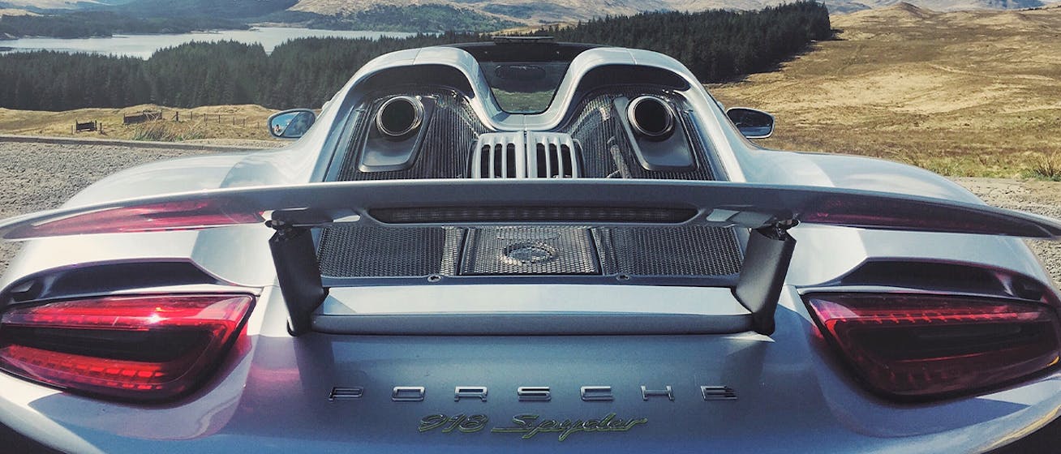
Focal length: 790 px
| the air intake at column 524, row 156 depth estimate (metres) | 2.28 |
| lens-to-918 spyder script badge distance (metres) | 1.13 |
| pixel column 675, row 84 depth value (metres) | 2.73 |
| the spoiler support strut at column 296, row 274 depth estimate (metres) | 1.27 |
| nearer of pixel column 995, row 263 and the black mesh vent at column 526, row 250 | pixel column 995, row 263 |
| range the spoiler support strut at column 296, row 274 to the black mesh vent at column 526, row 250 (metres) | 0.54 |
